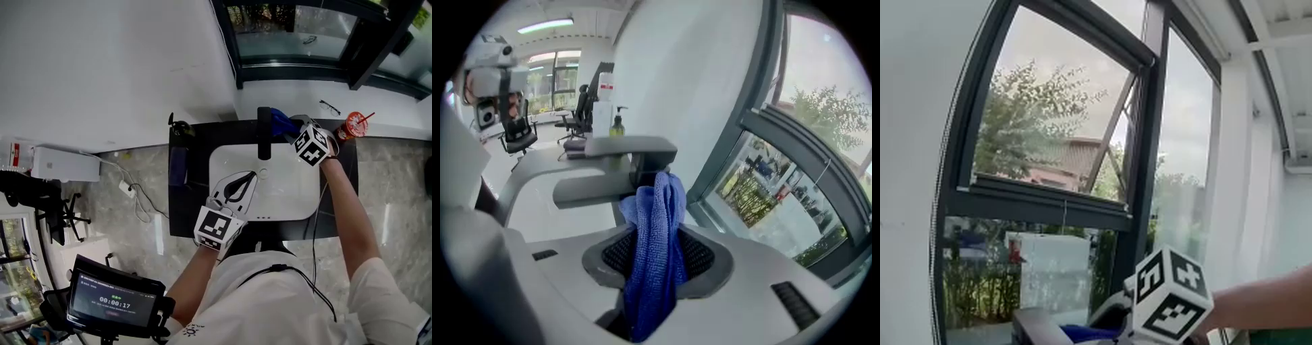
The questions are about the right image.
which of point (1028, 244) and point (1258, 121) does the camera see from farther away Point (1258, 121).
Could you check which is nearer to the camera, point (1197, 214) or point (1038, 78)? Point (1038, 78).
checking depth order, point (1191, 93) or point (1045, 230) nearer the camera? Point (1045, 230).
Between point (1045, 230) and point (1197, 214), what's the distance? Use m. Approx. 1.34 metres.
How far apart, point to point, are point (1191, 93) and point (1028, 244)? Use m. Approx. 1.60 metres.
Could you check if point (1281, 68) is closer to the camera than 4 metres? (Y/N) Y.
